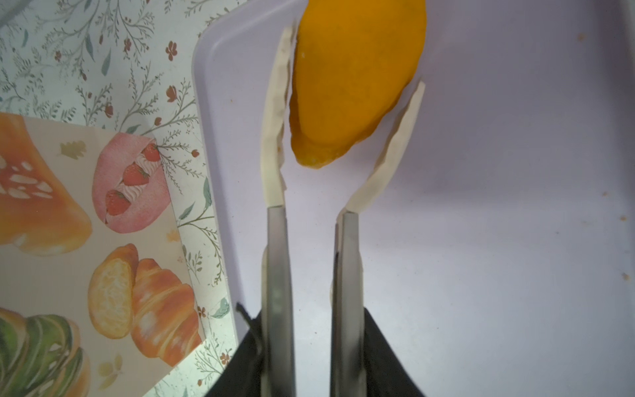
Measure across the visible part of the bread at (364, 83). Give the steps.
Actual size ~ 5.9 cm
Edges: (292, 76), (404, 88)
Size in pixels = sqrt((404 - 292)**2 + (88 - 76)**2) = 113 px
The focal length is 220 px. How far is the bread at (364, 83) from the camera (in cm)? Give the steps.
Depth = focal length * actual size / size in pixels = 220 * 5.9 / 113 = 11.5 cm
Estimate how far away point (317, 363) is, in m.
0.18
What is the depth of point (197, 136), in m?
0.22
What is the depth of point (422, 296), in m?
0.15
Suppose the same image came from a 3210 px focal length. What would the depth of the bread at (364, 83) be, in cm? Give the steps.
Depth = focal length * actual size / size in pixels = 3210 * 5.9 / 113 = 167.6 cm
